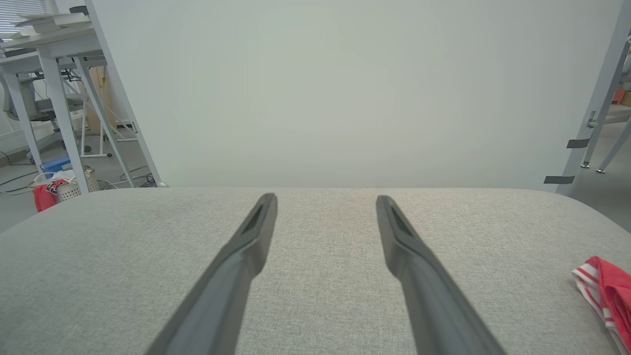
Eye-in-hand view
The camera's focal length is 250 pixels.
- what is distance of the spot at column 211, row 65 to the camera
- 62.5 cm
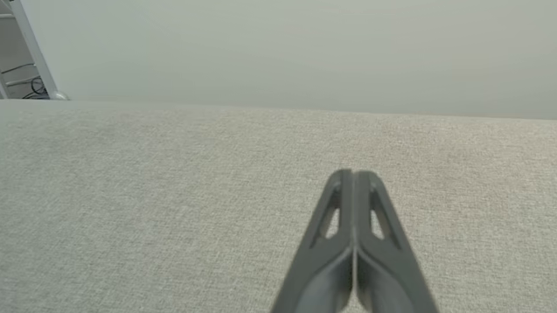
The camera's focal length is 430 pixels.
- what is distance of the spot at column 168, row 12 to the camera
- 71.0 cm
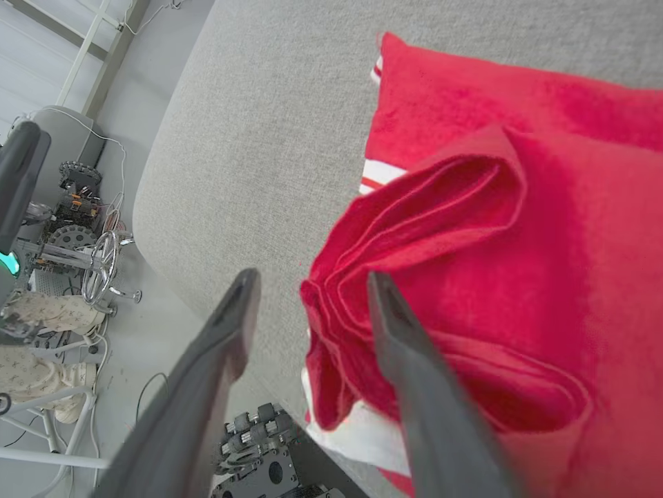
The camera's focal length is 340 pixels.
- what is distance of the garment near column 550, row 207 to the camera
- 9.9 cm
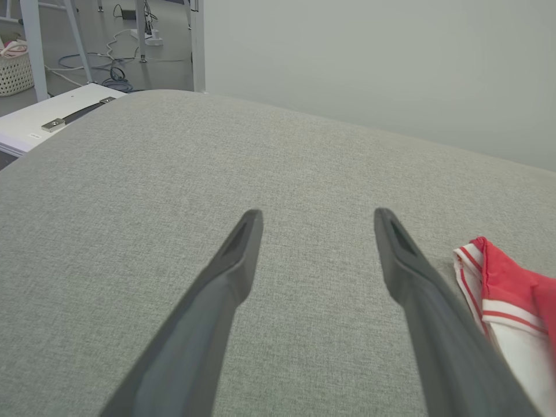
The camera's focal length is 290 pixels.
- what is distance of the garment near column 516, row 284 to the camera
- 21.3 cm
